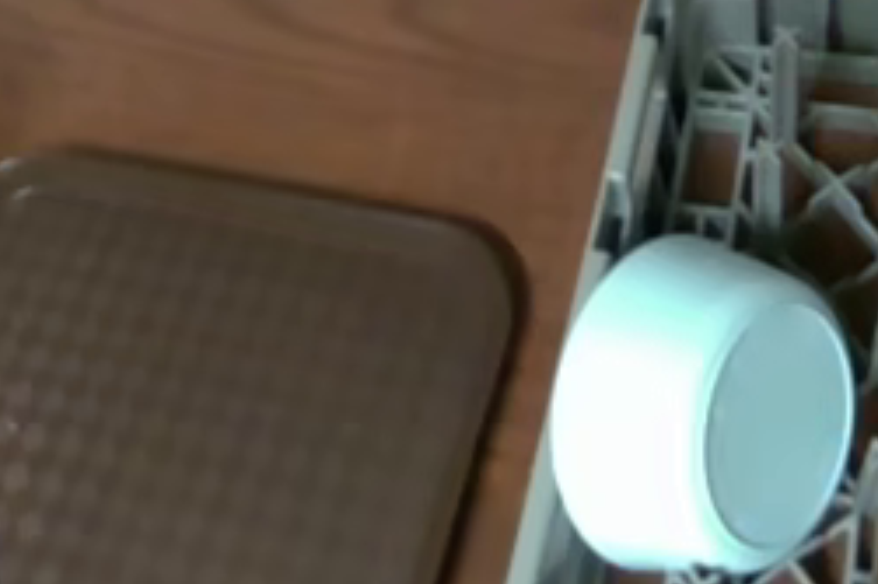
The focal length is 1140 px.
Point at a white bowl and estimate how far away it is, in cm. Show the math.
Location: (704, 389)
Edge pixels: (701, 243), (701, 564)
Apparent size = 564 - 243 = 321 px
Physical size ≈ 10.5 cm
Depth = focal length · physical size / apparent size = 1140 · 10.5 / 321 = 37.3 cm
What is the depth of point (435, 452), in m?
0.480
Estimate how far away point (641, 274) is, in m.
0.382
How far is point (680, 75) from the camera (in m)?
0.509
